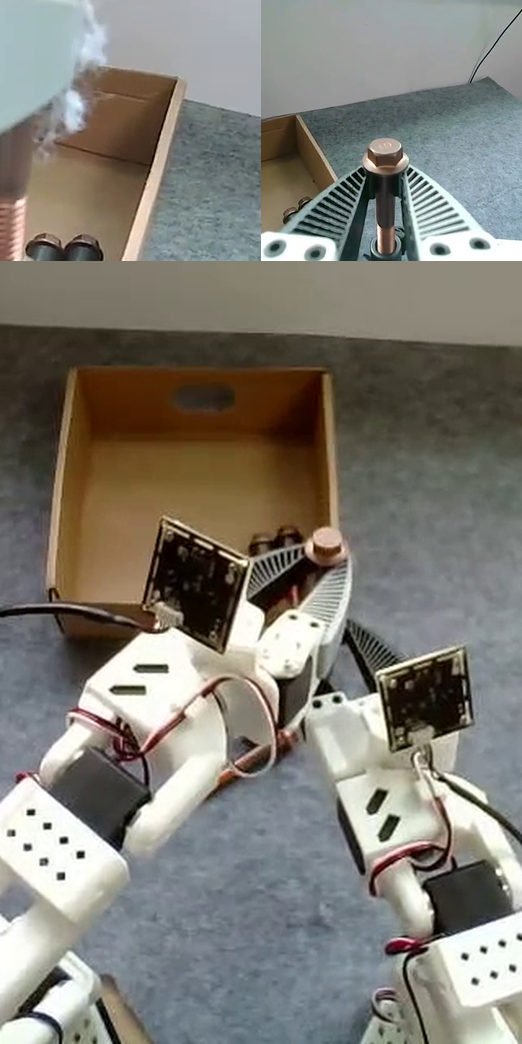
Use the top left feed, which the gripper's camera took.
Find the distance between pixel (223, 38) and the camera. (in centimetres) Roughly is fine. approx. 43 centimetres
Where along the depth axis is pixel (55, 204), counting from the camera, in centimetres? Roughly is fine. approx. 33 centimetres
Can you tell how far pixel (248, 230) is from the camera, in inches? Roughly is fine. approx. 13 inches
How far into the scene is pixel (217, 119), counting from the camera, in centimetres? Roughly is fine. approx. 44 centimetres
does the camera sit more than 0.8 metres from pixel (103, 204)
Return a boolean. false
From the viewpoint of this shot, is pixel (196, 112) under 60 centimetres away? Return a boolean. true
